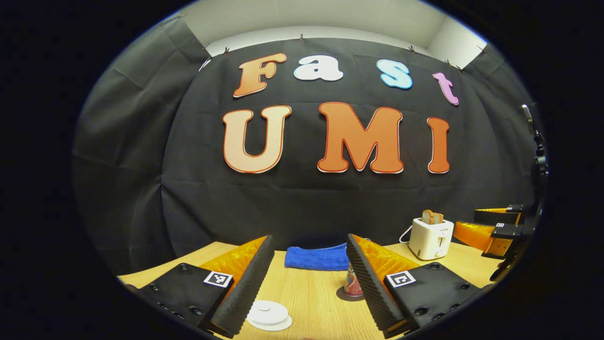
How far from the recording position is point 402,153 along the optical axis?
55.4 cm

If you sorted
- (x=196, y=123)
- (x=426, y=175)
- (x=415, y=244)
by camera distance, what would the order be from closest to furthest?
1. (x=415, y=244)
2. (x=426, y=175)
3. (x=196, y=123)

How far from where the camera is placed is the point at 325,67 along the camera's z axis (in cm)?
61.7

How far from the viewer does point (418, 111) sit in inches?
21.38

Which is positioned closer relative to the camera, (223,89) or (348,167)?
(348,167)

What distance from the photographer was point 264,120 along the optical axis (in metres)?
0.634

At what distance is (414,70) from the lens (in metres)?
0.562

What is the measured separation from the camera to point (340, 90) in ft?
1.981

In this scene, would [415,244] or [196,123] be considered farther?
[196,123]

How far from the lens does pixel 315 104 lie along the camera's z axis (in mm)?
609

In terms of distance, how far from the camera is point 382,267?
76 millimetres

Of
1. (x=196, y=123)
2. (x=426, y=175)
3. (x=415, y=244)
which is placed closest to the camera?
(x=415, y=244)

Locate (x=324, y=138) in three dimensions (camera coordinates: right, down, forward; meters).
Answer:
(0.087, -0.136, 0.598)

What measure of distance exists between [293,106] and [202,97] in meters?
0.519

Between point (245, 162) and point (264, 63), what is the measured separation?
0.612m

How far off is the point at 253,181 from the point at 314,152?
27.6cm

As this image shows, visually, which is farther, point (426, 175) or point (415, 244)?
point (426, 175)

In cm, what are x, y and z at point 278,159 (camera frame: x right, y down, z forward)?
(-9.1, -4.8, 61.8)

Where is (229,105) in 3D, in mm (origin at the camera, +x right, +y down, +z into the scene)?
(-353, -352, 662)

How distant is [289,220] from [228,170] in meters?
0.349

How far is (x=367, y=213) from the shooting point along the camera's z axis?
581mm

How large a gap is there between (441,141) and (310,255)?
777 millimetres

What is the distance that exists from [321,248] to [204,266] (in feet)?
2.093
